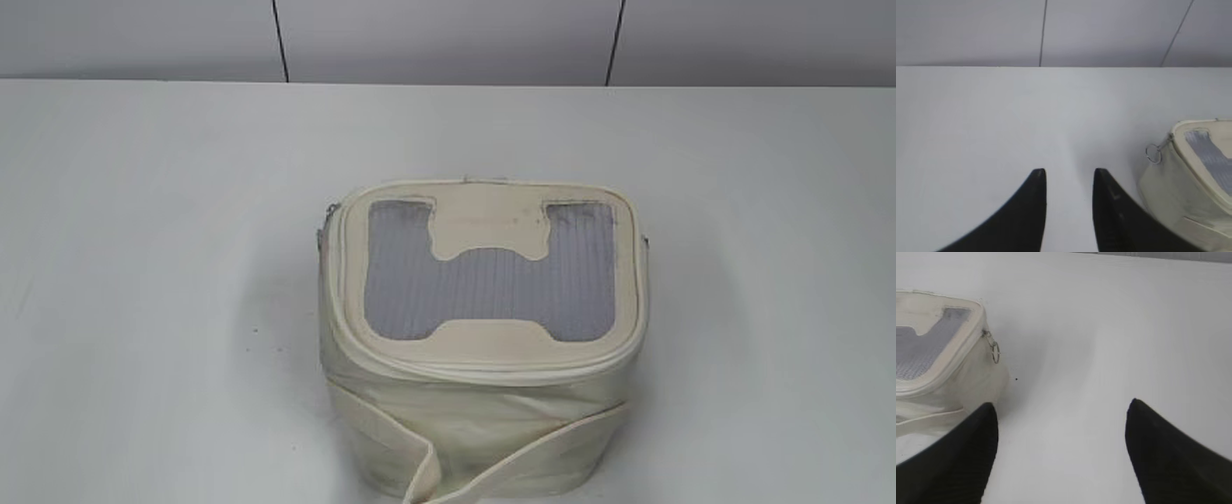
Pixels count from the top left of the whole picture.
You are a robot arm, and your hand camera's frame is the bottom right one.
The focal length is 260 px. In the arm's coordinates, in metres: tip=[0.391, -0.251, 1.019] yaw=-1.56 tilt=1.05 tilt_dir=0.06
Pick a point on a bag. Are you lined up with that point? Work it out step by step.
Bag: pixel (943, 373)
Spot straight below the gripper: (1074, 502)
Gap right in the image ≈ -0.122 m
Gap up in the image ≈ 0.098 m
Image right, in the arm's axes = (cos(yaw), sin(yaw)) = (cos(-1.56), sin(-1.56)) = (0.011, -1.000)
Image up, in the arm's axes = (-sin(yaw), cos(yaw)) = (1.000, 0.011)
Move = gap right × image right + gap up × image up = -0.122 × (0.011, -1.000) + 0.098 × (1.000, 0.011) = (0.097, 0.123) m
New position = tip + move = (0.391, -0.251) + (0.097, 0.123) = (0.488, -0.128) m
Distance to move = √(0.097² + 0.123²) = 0.157 m
Lined up (within 0.02 m)? 0.157 ≥ 0.02, so no
